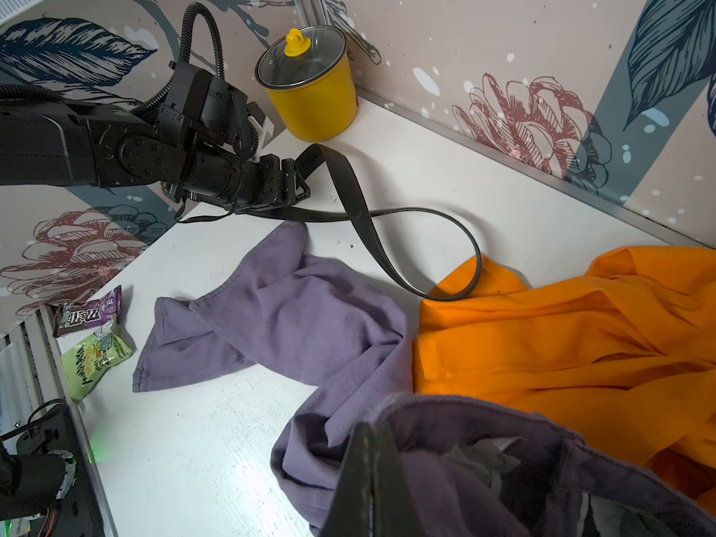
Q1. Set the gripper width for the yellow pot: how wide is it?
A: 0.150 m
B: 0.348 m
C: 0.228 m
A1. A

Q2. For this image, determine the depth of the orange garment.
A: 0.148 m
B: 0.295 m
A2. B

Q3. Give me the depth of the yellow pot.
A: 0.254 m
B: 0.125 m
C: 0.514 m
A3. C

